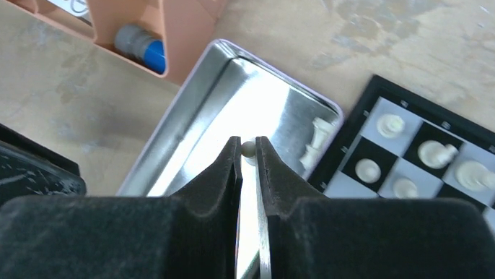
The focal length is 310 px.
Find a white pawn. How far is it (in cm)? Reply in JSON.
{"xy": [476, 178], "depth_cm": 21.0}
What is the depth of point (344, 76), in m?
0.26
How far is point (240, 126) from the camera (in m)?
0.28
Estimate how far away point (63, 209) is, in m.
0.03
